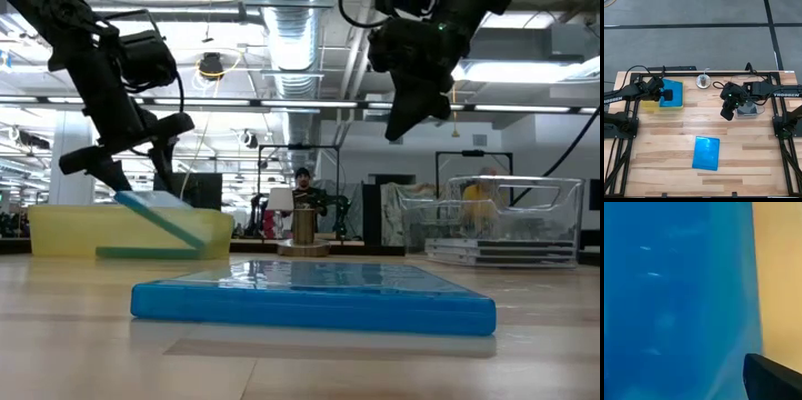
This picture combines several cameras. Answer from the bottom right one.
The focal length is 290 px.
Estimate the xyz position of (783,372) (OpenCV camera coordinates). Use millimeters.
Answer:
(23, 21, 93)

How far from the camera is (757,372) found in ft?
0.328

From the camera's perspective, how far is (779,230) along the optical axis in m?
0.262

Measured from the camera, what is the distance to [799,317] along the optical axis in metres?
0.261

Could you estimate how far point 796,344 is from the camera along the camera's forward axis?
0.840ft

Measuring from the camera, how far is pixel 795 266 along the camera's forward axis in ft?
0.872

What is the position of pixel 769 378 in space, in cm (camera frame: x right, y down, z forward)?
(1.9, 2.3, 9.2)

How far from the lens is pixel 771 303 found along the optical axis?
0.248 meters

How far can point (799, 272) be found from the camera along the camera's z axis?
0.267 metres

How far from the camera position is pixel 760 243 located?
25.1cm

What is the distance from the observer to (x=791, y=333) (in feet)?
0.835
